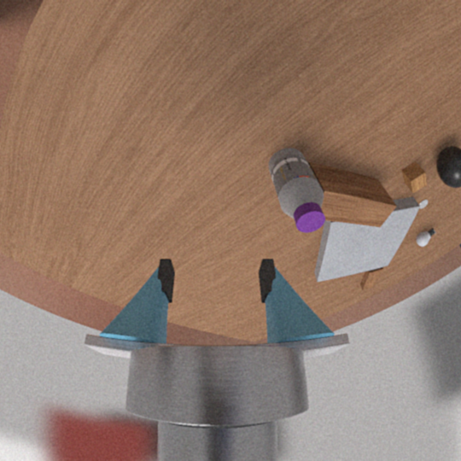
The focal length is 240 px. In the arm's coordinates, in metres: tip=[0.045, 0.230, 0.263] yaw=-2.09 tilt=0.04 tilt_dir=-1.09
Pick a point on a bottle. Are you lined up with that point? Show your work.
Bottle: pixel (297, 189)
Going straight down, the gripper lands at: (213, 133)
Error right in the image ≈ 0.082 m
Error up in the image ≈ -0.022 m
Image right, in the arm's axes = (cos(yaw), sin(yaw)) = (cos(-2.09), sin(-2.09)) = (-0.496, -0.868)
Image up, in the arm's axes = (-sin(yaw), cos(yaw)) = (0.868, -0.496)
Move = error right · image right + error up · image up = 0.082 · (-0.496, -0.868) + (-0.022) · (0.868, -0.496) = (-0.060, -0.060) m
New position = tip + move = (0.045, 0.230) + (-0.060, -0.060) = (-0.015, 0.170) m
Distance to move = √((-0.060)² + (-0.060)²) = 0.085 m
Lined up (within 0.02 m)? 0.085 ≥ 0.02, so no
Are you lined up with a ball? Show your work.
Ball: pixel (454, 166)
Going straight down, the gripper lands at: (213, 133)
Error right in the image ≈ 0.347 m
Error up in the image ≈ 0.022 m, ignoring height (the point only appears below the landing spot because of the viewpoint)
Image right, in the arm's axes = (cos(yaw), sin(yaw)) = (cos(-2.09), sin(-2.09)) = (-0.496, -0.868)
Image up, in the arm's axes = (-sin(yaw), cos(yaw)) = (0.868, -0.496)
Move = error right · image right + error up · image up = 0.347 · (-0.496, -0.868) + 0.022 · (0.868, -0.496) = (-0.153, -0.312) m
New position = tip + move = (0.045, 0.230) + (-0.153, -0.312) = (-0.108, -0.082) m
Distance to move = √((-0.153)² + (-0.312)²) = 0.347 m
Lined up (within 0.02 m)? 0.347 ≥ 0.02, so no
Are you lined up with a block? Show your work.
Block: pixel (353, 196)
Going straight down, the gripper lands at: (213, 133)
Error right in the image ≈ 0.164 m
Error up in the image ≈ -0.041 m
Image right, in the arm's axes = (cos(yaw), sin(yaw)) = (cos(-2.09), sin(-2.09)) = (-0.496, -0.868)
Image up, in the arm's axes = (-sin(yaw), cos(yaw)) = (0.868, -0.496)
Move = error right · image right + error up · image up = 0.164 · (-0.496, -0.868) + (-0.041) · (0.868, -0.496) = (-0.117, -0.122) m
New position = tip + move = (0.045, 0.230) + (-0.117, -0.122) = (-0.072, 0.108) m
Distance to move = √((-0.117)² + (-0.122)²) = 0.169 m
Lined up (within 0.02 m)? 0.169 ≥ 0.02, so no
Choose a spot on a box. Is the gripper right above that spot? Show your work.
Box: pixel (363, 243)
Going straight down, the gripper lands at: (213, 133)
Error right in the image ≈ 0.271 m
Error up in the image ≈ -0.180 m
Image right, in the arm's axes = (cos(yaw), sin(yaw)) = (cos(-2.09), sin(-2.09)) = (-0.496, -0.868)
Image up, in the arm's axes = (-sin(yaw), cos(yaw)) = (0.868, -0.496)
Move = error right · image right + error up · image up = 0.271 · (-0.496, -0.868) + (-0.180) · (0.868, -0.496) = (-0.291, -0.146) m
New position = tip + move = (0.045, 0.230) + (-0.291, -0.146) = (-0.246, 0.084) m
Distance to move = √((-0.291)² + (-0.146)²) = 0.326 m
Lined up (within 0.02 m)? 0.326 ≥ 0.02, so no
